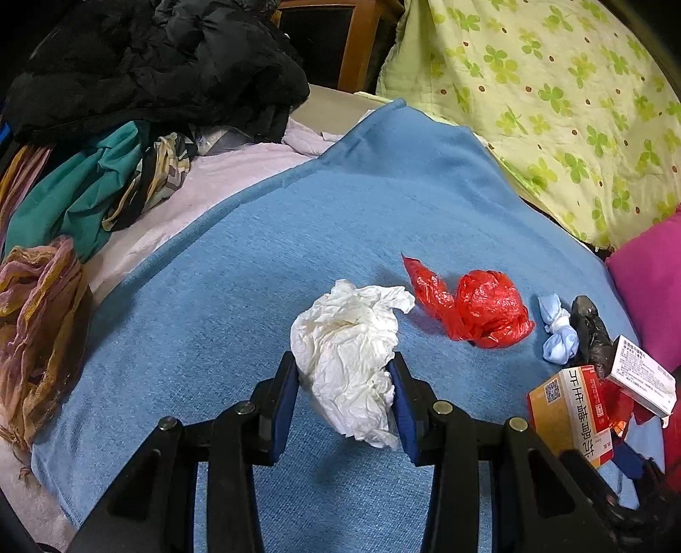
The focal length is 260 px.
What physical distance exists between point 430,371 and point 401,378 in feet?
0.276

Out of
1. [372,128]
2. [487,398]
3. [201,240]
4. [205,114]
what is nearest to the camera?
[487,398]

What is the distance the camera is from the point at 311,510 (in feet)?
0.329

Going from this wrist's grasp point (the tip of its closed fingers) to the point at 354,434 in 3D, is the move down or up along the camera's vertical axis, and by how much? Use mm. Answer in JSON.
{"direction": "down", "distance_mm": 20}

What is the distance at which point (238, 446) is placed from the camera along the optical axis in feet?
0.197

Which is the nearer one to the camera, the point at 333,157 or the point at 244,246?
the point at 244,246

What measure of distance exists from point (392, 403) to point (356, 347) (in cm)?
2.7

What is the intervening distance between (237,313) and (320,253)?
0.290 ft

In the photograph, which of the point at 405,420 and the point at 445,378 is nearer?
the point at 405,420

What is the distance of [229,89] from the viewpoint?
0.834 ft

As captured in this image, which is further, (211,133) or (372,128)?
(372,128)

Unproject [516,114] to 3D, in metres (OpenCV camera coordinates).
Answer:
(0.507, -0.510, 0.489)

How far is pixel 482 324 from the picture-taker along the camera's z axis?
0.171 meters

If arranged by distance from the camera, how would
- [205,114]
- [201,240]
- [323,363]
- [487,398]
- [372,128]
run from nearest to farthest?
[323,363] → [487,398] → [201,240] → [205,114] → [372,128]

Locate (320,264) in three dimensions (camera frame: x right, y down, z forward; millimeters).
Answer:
(-16, -22, 212)

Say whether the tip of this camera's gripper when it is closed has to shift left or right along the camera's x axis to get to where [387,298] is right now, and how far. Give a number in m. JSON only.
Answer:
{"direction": "right", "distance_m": 0.020}

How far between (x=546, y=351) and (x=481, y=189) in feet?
1.032

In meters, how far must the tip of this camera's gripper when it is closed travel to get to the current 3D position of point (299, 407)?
0.040

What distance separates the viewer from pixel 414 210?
30.1 cm

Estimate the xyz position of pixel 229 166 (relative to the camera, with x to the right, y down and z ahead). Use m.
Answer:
(-0.162, -0.182, 0.325)

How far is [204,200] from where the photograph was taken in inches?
10.16

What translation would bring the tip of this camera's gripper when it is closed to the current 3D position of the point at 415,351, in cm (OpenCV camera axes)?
(5.3, 0.7, 4.4)

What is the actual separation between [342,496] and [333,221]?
0.760 ft

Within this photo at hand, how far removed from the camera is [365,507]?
105mm

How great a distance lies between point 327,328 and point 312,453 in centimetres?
7.5

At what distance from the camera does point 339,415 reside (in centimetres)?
9.4

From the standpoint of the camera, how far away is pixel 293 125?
0.450 metres
